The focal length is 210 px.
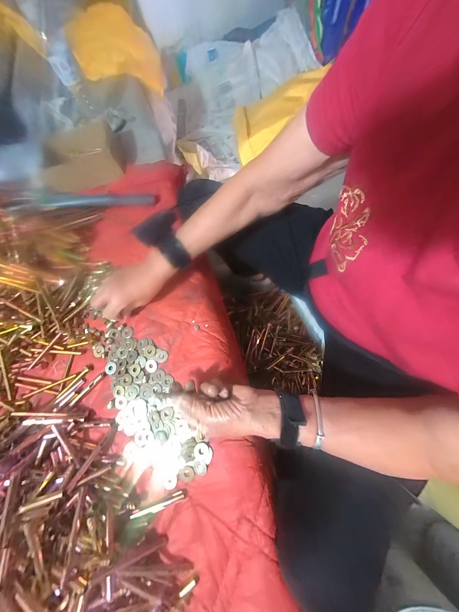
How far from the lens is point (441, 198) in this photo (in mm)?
165

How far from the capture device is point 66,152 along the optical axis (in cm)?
58.2

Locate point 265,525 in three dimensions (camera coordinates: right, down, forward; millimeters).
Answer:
(47, 289, 275)

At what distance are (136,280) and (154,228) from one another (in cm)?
9.1

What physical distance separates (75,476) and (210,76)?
160.7cm

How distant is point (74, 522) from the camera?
27.4cm

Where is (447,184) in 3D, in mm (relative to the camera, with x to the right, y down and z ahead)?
(166, -92, 158)

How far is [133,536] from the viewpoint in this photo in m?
0.29

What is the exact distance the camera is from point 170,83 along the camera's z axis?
111.9 centimetres

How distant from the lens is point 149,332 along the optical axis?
1.288ft

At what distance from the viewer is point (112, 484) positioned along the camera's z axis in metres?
0.31

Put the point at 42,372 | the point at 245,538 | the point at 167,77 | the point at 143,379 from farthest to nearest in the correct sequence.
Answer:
the point at 167,77 → the point at 42,372 → the point at 143,379 → the point at 245,538

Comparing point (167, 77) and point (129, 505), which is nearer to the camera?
point (129, 505)

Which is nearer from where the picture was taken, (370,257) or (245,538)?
(370,257)

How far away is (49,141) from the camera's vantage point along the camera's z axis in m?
0.55

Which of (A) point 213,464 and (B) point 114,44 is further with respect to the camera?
(B) point 114,44

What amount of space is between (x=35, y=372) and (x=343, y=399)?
0.55m

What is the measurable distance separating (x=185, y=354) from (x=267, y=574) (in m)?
0.30

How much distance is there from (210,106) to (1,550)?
1.61m

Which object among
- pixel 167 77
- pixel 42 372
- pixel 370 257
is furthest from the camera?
pixel 167 77

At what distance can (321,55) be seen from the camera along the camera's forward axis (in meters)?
1.14

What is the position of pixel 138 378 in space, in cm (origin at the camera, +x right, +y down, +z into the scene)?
(-16.2, 12.8, 36.9)

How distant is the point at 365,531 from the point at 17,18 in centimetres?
143.6
